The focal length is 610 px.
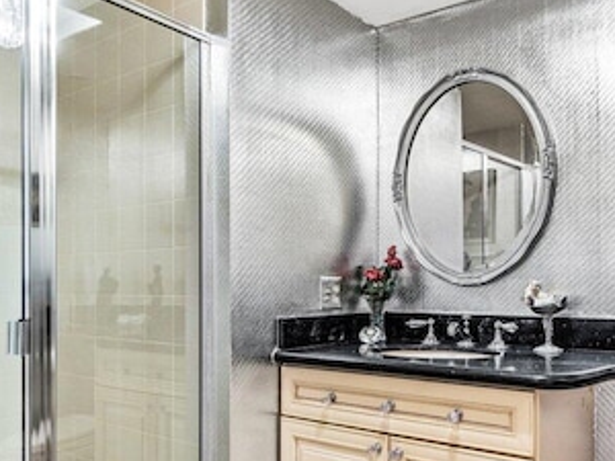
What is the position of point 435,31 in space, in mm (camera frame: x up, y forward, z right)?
(804, 2537, 537)

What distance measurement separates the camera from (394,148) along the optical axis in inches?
103

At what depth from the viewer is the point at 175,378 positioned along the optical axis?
6.60ft

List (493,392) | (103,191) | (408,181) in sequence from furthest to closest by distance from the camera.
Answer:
(408,181) > (103,191) > (493,392)

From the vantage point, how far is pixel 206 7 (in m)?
2.19

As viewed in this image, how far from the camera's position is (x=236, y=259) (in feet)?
6.61

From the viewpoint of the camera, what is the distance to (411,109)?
2.58 metres

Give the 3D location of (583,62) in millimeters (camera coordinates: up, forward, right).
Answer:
(593, 2115, 982)

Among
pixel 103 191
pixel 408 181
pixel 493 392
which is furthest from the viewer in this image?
pixel 408 181

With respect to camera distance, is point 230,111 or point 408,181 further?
point 408,181

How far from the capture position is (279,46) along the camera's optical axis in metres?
2.27

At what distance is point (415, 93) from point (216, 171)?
0.99 metres

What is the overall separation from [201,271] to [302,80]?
822 mm

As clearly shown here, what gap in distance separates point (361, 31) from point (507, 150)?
84 cm

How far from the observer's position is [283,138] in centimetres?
225

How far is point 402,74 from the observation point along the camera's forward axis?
2631 millimetres

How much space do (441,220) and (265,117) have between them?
803mm

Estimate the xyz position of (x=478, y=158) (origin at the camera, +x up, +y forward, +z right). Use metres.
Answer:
(0.28, 2.35, 0.68)

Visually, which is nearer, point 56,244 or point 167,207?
point 56,244

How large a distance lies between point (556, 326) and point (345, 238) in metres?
0.90

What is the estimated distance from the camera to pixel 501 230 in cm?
224

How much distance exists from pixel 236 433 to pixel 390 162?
1.30 m

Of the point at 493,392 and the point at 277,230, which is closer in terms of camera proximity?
the point at 493,392
